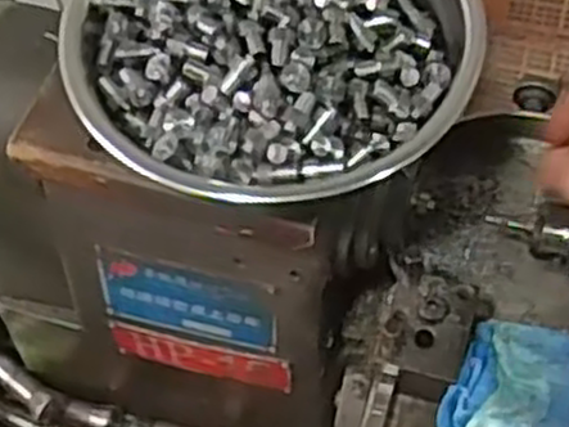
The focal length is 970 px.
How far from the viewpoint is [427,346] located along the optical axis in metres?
0.438

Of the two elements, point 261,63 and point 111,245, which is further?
point 111,245

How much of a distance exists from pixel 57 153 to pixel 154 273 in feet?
0.306

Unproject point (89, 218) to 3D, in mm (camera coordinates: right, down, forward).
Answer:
(-99, 3, 502)

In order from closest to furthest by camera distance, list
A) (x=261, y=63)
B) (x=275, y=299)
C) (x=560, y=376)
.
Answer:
(x=261, y=63), (x=560, y=376), (x=275, y=299)

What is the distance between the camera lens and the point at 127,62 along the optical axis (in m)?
0.407

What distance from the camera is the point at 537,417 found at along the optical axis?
0.431m

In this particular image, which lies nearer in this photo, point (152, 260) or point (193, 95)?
point (193, 95)

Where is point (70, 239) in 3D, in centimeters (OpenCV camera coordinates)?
(-11.4, 1.4, 52.2)

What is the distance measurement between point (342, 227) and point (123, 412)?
0.280 m

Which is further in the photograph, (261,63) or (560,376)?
(560,376)

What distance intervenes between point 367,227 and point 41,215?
172 millimetres

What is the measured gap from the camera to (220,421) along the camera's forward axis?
2.140 ft

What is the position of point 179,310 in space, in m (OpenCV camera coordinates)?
(-0.058, 0.054, 0.538)

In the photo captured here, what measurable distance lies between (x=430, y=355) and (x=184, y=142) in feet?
0.486

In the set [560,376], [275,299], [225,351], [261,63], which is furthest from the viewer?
[225,351]

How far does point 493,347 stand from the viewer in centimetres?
44.8

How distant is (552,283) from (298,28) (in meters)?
0.228

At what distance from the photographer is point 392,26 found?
419 millimetres

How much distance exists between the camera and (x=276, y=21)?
15.59 inches

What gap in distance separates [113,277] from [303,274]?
113 mm

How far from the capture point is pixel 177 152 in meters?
0.387

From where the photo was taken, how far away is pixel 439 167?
0.586 metres
